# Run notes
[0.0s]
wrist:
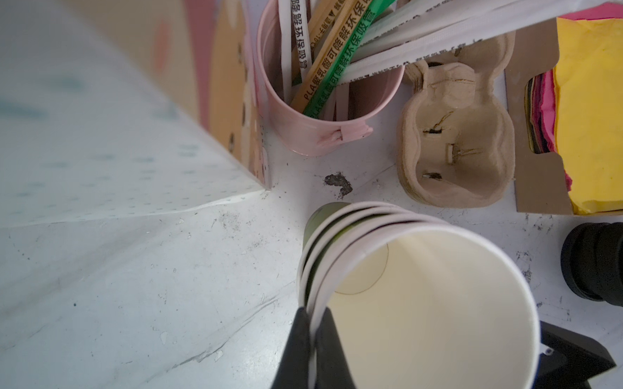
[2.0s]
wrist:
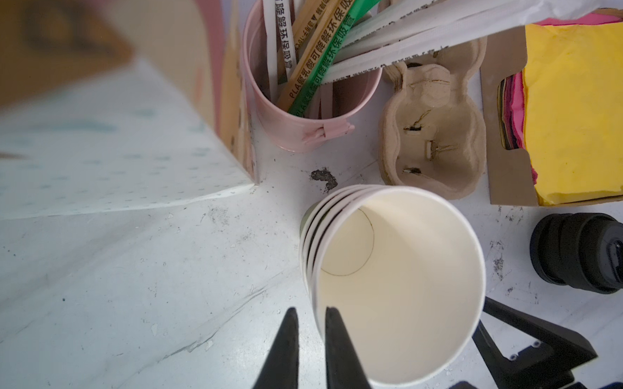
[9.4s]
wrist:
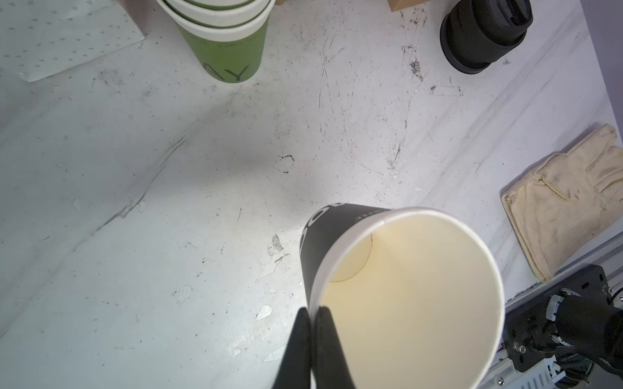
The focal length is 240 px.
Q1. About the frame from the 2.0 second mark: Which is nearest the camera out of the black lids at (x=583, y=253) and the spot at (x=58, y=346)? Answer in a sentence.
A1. That's the spot at (x=58, y=346).

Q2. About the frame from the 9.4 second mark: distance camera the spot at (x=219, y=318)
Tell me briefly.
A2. Looks like 0.255 m.

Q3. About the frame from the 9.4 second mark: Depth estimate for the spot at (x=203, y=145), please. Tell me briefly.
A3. About 0.256 m from the camera.

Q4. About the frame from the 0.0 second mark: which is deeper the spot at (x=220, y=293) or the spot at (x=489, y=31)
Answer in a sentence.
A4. The spot at (x=220, y=293) is further away.

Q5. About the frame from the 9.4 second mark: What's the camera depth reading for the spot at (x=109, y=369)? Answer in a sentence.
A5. I'd estimate 0.234 m.

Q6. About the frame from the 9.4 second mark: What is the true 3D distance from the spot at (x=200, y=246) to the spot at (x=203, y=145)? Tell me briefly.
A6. Roughly 0.099 m.

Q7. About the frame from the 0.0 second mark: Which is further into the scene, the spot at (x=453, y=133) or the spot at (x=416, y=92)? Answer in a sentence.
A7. The spot at (x=453, y=133) is more distant.

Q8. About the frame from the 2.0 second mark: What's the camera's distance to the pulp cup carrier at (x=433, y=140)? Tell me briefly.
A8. Maybe 0.273 m.

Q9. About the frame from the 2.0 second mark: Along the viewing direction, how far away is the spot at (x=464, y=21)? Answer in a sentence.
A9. I'd say 0.119 m.

